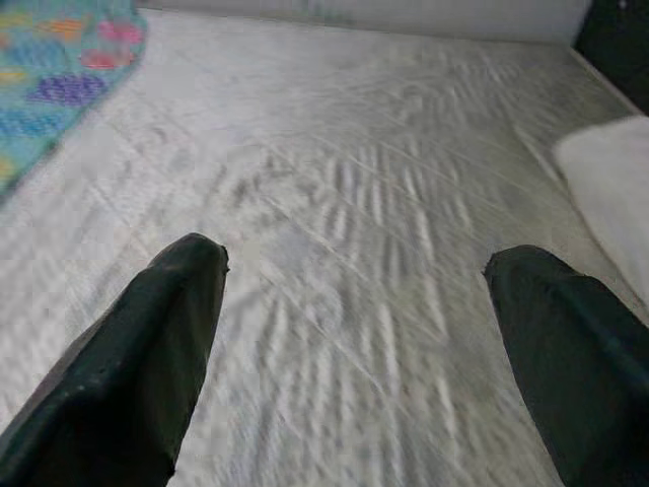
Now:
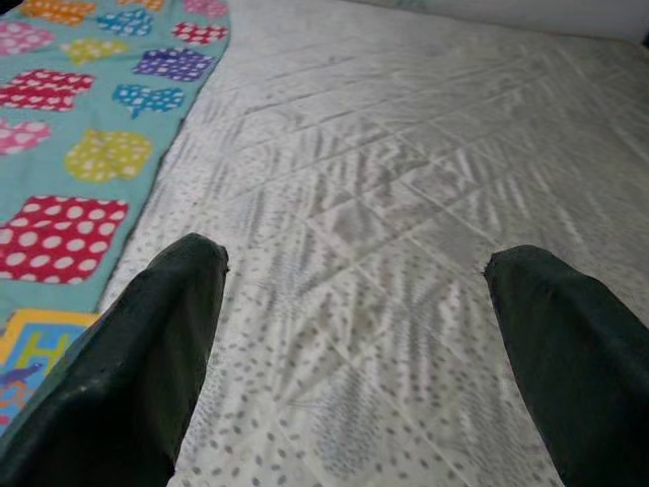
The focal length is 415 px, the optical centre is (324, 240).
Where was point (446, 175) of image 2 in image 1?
[309, 184]
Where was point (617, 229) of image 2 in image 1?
[477, 232]
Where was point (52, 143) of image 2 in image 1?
out of view
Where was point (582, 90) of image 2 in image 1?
[491, 94]
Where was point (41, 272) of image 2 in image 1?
out of view
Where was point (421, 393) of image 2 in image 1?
hidden
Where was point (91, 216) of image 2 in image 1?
out of view
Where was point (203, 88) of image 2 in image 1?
[88, 111]
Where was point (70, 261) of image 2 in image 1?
out of view
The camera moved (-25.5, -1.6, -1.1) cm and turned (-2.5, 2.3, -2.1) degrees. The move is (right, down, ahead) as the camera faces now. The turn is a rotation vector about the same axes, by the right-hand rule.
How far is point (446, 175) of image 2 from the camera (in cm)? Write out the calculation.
Same point in image 1: (309, 184)
Lens distortion: small
With the camera's turn undone = (309, 184) rotated by (2.5, -2.3, 2.1) degrees = (295, 164)
Parallax in x = 295 − 446 = -151 px
Pixels from centre = 295 − 324 = -29 px
Depth = (focal length × move right − pixels from centre × move ahead) ÷ parallax = (415 × (-25.5) − (-29) × (-1.1)) ÷ (-151) = (-10582.5 − 31.9) ÷ (-151) = -10614.4 ÷ (-151) = 70.3 cm
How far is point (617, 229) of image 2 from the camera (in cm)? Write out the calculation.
Same point in image 1: (477, 232)
Lens distortion: small
With the camera's turn undone = (477, 232) rotated by (2.5, -2.3, 2.1) degrees = (459, 219)
Parallax in x = 459 − 617 = -158 px
Pixels from centre = 459 − 324 = 135 px
Depth = (focal length × move right − pixels from centre × move ahead) ÷ parallax = (415 × (-25.5) − 135 × (-1.1)) ÷ (-158) = (-10582.5 − (-148.5)) ÷ (-158) = -10434 ÷ (-158) = 66.0 cm
